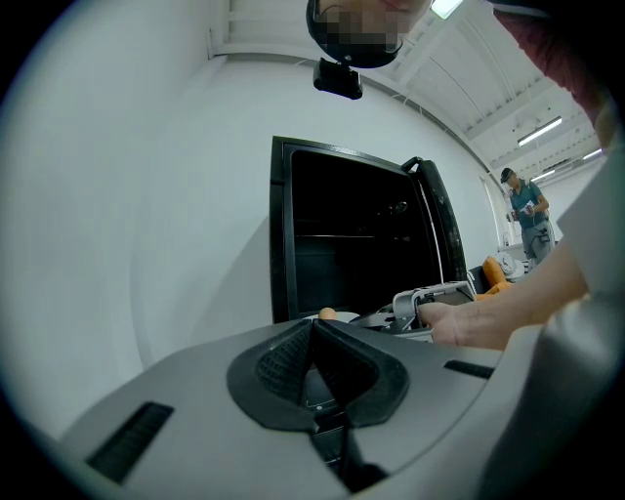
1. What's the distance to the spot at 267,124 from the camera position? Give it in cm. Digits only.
60
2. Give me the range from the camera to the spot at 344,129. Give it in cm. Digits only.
71
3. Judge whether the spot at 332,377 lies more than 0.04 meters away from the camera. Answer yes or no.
yes
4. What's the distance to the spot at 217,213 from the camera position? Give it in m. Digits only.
0.50
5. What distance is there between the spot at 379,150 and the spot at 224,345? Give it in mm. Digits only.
1033
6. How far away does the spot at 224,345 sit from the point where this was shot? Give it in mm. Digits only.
61
